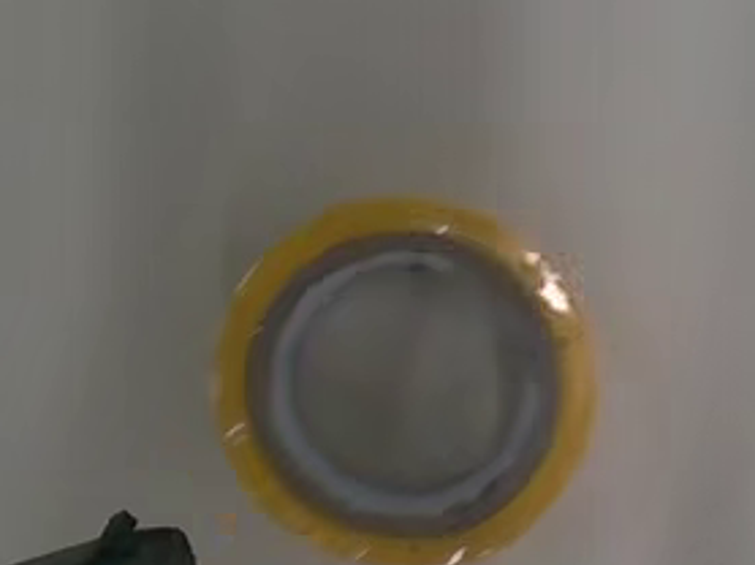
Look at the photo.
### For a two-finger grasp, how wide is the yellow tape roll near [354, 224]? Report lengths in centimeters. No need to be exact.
around 5 centimeters

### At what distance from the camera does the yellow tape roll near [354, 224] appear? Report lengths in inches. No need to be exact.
around 5 inches

